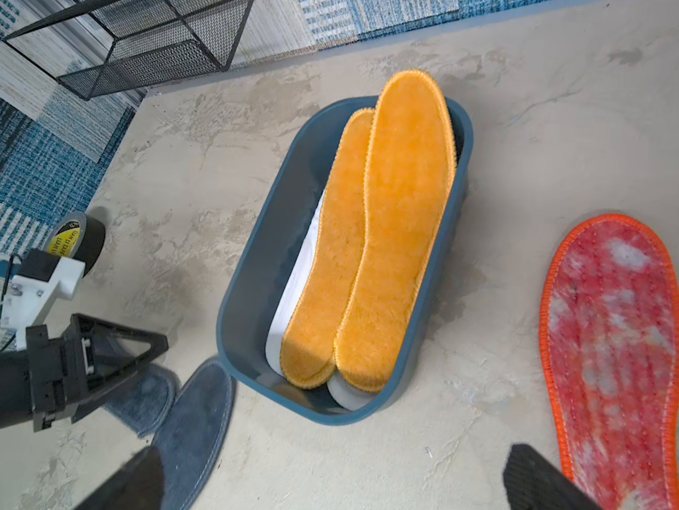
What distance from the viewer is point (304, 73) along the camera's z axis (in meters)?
0.490

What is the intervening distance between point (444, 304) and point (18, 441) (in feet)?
1.841

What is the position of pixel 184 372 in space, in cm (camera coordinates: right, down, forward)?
(-16.7, 11.8, 37.5)

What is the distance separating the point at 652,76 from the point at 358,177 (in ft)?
0.796

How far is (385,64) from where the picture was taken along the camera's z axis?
42.9cm

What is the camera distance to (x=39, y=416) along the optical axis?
28.0 centimetres

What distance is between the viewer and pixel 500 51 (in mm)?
362

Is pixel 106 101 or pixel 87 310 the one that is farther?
pixel 106 101

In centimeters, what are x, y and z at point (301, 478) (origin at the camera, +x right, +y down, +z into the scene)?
(-3.1, 16.7, 27.9)

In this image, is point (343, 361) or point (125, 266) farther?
point (125, 266)

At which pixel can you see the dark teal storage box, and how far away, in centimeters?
(252,261), 31.4 centimeters

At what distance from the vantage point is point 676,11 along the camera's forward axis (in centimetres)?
30.2

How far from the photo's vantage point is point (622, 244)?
24.1 cm

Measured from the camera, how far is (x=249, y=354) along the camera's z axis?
0.988 feet

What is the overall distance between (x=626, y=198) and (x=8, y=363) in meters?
0.492

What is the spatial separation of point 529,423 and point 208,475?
26.9 cm

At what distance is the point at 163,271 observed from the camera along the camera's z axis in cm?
45.7

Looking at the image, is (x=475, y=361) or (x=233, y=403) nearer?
(x=475, y=361)
